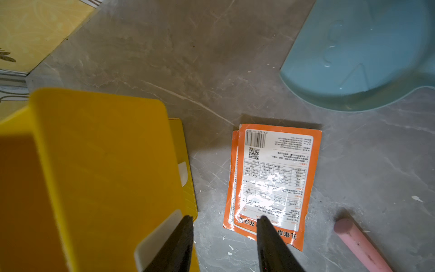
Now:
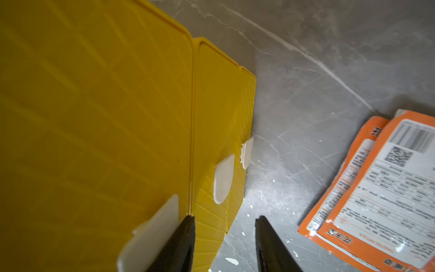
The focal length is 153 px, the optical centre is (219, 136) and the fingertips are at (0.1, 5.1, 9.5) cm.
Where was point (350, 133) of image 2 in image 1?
[230, 144]
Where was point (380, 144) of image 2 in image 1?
[242, 148]
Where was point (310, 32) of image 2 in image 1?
[190, 86]
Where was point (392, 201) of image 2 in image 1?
[263, 185]
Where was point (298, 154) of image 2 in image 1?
[208, 166]
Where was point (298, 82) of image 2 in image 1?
[193, 118]
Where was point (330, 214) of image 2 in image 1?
[236, 206]
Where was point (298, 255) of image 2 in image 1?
[233, 248]
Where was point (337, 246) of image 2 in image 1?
[249, 230]
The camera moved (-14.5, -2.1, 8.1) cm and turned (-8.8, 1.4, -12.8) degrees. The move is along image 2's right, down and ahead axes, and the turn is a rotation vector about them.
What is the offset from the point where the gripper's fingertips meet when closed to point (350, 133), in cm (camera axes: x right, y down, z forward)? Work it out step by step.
Same point in image 1: (230, 144)
Lens distortion: small
Without the rotation = (230, 144) rotated by (8.8, -1.4, 12.8) degrees = (227, 122)
Disparity in x = 227 - 350 = -123 px
Pixels from centre = 227 - 219 = 8 px
Depth = (focal length * move right - pixels from centre * move ahead) / disparity = (153 * (-14.5) - 8 * 8.1) / (-123) = (-2218.5 - 64.8) / (-123) = -2283.3 / (-123) = 18.6 cm
Right of the camera = (x - centre x) * depth / focal length = (350 - 219) * 18.6 / 153 = 15.9 cm
Down from the camera = (y - centre y) * depth / focal length = (133 - 136) * 18.6 / 153 = -0.4 cm
Offset = (right, down, depth) - fingertips = (15.9, -0.4, 18.6) - (0.1, 5.1, 9.5) = (15.8, -5.5, 9.1) cm
Would closing now pinch that exact spot? no
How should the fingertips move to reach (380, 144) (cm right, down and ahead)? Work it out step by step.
Same point in image 1: (242, 148)
Lens distortion: small
Without the rotation = (242, 148) rotated by (8.8, -1.4, 12.8) degrees = (238, 129)
Disparity in x = 238 - 380 = -142 px
Pixels from centre = 238 - 219 = 19 px
Depth = (focal length * move right - pixels from centre * move ahead) / disparity = (153 * (-14.5) - 19 * 8.1) / (-142) = (-2218.5 - 153.9) / (-142) = -2372.4 / (-142) = 16.7 cm
Right of the camera = (x - centre x) * depth / focal length = (380 - 219) * 16.7 / 153 = 17.6 cm
Down from the camera = (y - centre y) * depth / focal length = (144 - 136) * 16.7 / 153 = 0.9 cm
Offset = (right, down, depth) - fingertips = (17.6, 0.9, 16.7) - (0.1, 5.1, 9.5) = (17.5, -4.2, 7.2) cm
Would closing now pinch that exact spot? no
